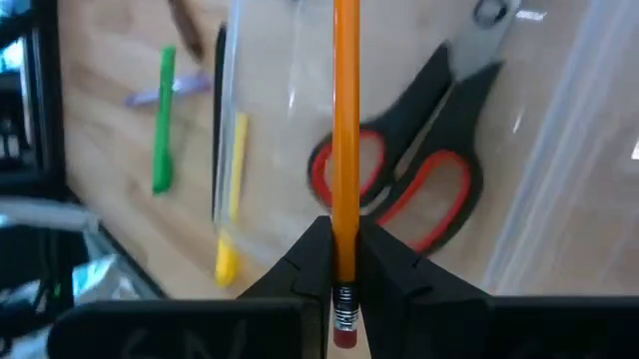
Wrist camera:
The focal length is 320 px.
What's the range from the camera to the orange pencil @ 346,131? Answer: About 3.5 in from the camera.
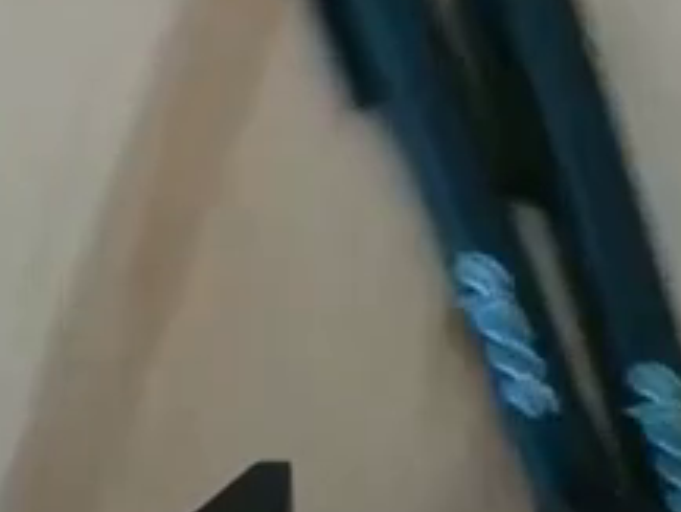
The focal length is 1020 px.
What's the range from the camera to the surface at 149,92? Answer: About 5.2 in from the camera.
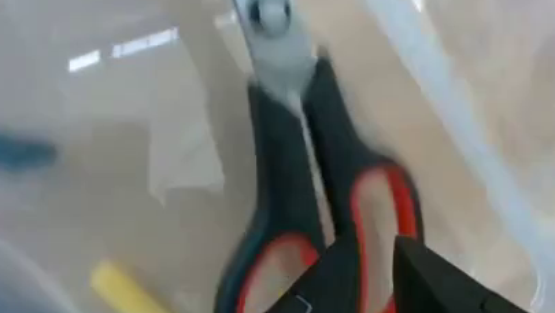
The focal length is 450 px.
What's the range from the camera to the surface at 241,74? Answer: About 6.0 in from the camera.
